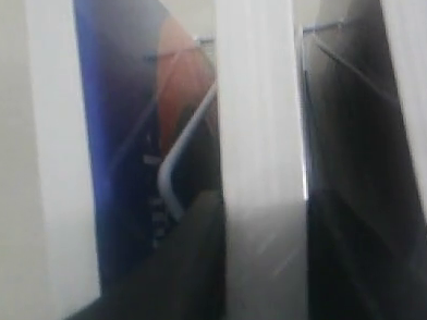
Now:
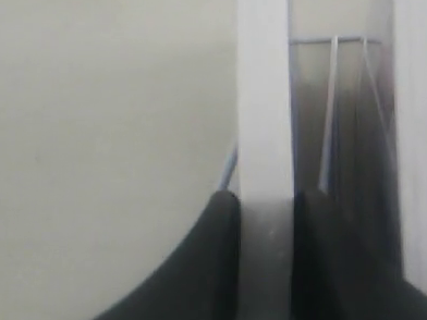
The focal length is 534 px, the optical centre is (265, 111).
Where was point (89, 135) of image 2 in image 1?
[15, 142]
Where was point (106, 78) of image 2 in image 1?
[30, 85]
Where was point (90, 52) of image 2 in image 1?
[13, 59]
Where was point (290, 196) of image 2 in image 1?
moved
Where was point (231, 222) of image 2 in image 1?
on the gripper
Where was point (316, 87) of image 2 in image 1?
hidden
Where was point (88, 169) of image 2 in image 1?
[16, 176]
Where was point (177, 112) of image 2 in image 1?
hidden
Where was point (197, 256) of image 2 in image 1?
on the gripper
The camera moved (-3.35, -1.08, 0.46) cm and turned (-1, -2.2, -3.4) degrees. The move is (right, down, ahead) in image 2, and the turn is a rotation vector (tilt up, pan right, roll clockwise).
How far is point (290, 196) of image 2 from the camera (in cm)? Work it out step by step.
Same point in image 1: it moved, so can't triangulate
Depth ≈ 10.5 cm
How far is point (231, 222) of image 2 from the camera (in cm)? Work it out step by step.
Same point in image 1: it moves with the camera, so can't triangulate
Depth ≈ 10.0 cm
